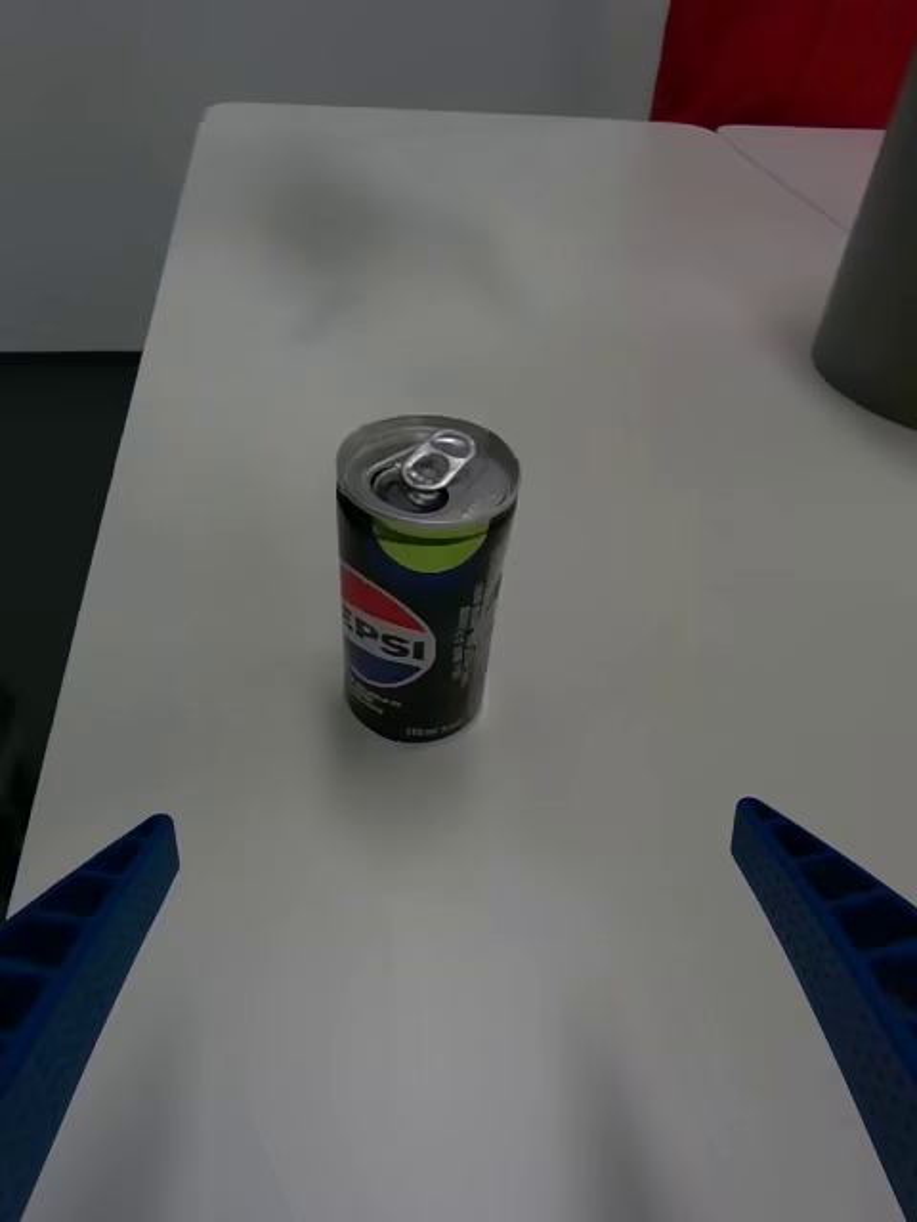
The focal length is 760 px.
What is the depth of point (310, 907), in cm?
21.9
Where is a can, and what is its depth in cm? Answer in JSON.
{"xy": [421, 527], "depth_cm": 19.4}
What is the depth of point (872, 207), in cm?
42.9
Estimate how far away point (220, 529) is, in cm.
32.9
